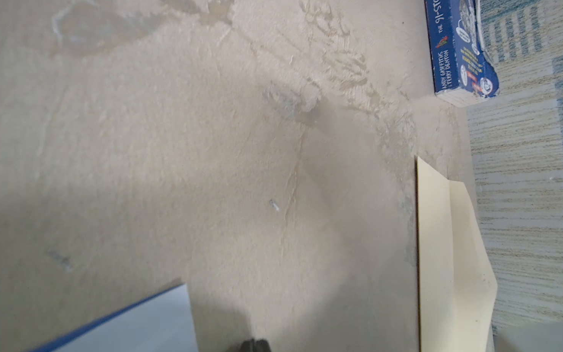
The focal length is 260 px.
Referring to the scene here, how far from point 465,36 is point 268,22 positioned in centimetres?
33.0

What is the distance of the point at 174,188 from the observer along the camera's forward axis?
8.2cm

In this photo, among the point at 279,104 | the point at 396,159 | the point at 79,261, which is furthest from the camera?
the point at 396,159

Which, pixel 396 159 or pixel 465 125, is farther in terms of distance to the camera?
pixel 465 125

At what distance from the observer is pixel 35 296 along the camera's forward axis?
54 mm

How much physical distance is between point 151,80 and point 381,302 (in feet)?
0.609

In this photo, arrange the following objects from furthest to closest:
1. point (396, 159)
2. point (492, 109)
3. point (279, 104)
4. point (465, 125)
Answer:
point (492, 109), point (465, 125), point (396, 159), point (279, 104)

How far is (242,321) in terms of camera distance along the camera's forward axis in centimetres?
9.6

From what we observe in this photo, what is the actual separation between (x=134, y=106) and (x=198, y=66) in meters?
0.029

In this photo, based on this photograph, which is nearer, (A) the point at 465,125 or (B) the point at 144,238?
(B) the point at 144,238

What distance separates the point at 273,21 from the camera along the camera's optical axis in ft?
0.417

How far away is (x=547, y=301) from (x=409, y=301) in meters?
0.407

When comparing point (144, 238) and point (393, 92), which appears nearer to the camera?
point (144, 238)

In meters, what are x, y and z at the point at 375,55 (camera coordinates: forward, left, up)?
(0.213, -0.072, 0.088)

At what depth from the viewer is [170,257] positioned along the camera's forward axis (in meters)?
0.079

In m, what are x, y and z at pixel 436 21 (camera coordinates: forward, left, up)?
(0.322, -0.176, 0.167)

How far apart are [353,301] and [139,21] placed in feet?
0.541

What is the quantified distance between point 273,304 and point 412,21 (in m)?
0.307

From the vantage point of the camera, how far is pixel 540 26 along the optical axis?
17.34 inches

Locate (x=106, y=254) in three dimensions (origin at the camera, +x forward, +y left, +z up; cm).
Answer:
(6.6, 4.9, -2.0)

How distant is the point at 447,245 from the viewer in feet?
0.994

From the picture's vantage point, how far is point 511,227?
0.475m

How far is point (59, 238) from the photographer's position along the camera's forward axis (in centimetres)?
5.9
